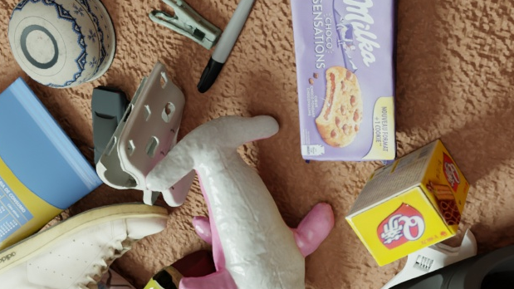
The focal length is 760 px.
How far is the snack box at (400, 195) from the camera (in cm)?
72.7
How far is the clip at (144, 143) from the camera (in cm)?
81.5
